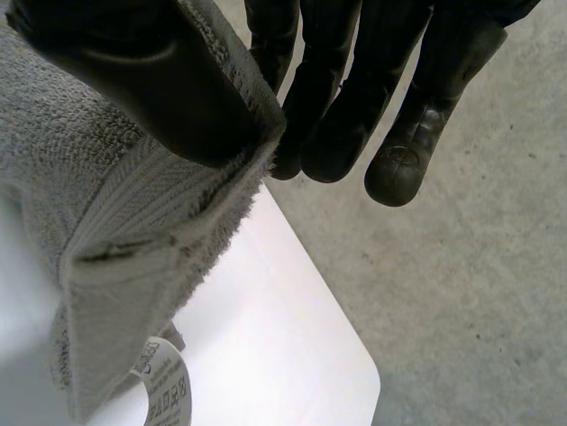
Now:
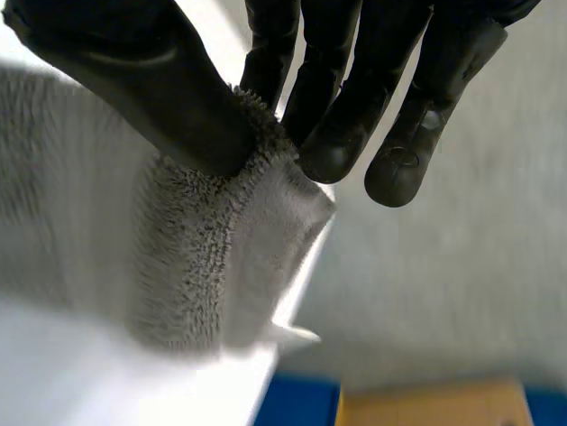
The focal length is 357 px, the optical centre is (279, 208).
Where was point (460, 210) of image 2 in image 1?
[506, 394]
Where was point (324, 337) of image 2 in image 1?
out of view
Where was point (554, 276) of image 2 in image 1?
out of view
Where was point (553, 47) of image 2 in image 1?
[566, 255]
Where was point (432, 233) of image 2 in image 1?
[480, 414]
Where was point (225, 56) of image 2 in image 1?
[284, 247]
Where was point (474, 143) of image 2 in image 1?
[509, 329]
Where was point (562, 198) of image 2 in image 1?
out of view
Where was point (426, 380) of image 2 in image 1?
out of view
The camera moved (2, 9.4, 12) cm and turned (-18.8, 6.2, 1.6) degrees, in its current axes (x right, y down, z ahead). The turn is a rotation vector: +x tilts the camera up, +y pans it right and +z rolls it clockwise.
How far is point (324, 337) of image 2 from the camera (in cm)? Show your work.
In image 1: out of view, so can't triangulate
Depth ≈ 90.4 cm
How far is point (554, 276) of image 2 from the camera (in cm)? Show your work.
In image 1: out of view, so can't triangulate
Depth ≈ 63.5 cm
